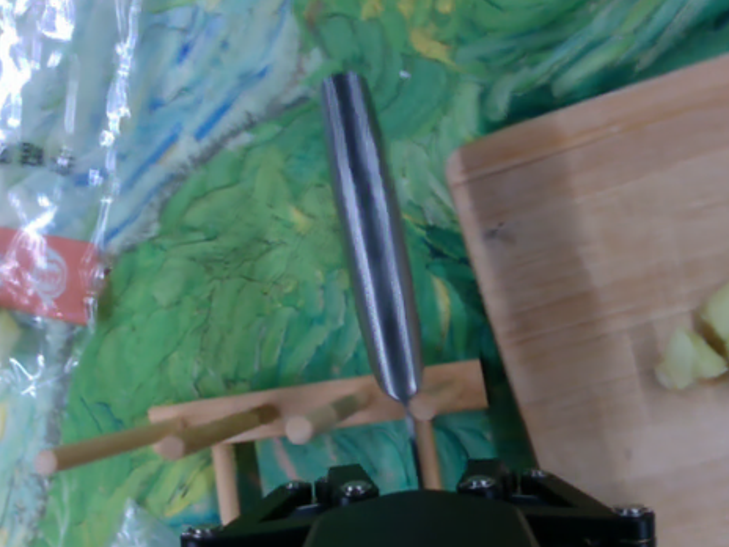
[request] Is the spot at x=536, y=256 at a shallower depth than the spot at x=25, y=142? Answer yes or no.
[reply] Yes
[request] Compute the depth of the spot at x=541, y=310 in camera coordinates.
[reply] 0.31 metres
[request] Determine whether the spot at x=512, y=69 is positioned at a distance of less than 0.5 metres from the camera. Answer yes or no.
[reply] Yes
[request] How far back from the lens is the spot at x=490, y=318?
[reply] 0.31 metres
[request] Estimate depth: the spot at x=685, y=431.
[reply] 0.29 metres
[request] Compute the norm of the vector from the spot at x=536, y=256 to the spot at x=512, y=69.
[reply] 0.09 metres
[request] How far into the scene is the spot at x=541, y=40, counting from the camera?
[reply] 0.32 metres
